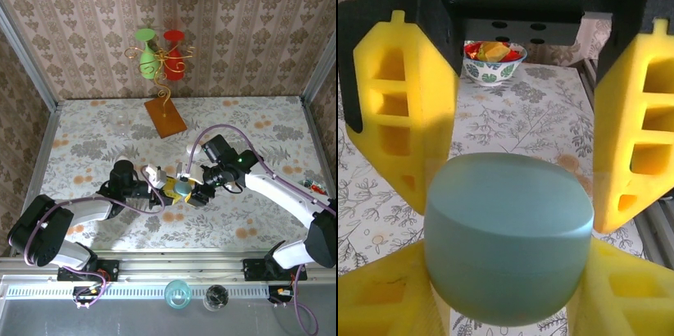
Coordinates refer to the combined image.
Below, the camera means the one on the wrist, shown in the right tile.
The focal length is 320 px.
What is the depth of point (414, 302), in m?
0.060
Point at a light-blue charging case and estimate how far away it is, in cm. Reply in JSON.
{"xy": [507, 234], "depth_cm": 6.0}
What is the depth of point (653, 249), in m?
0.296
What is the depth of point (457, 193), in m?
0.076
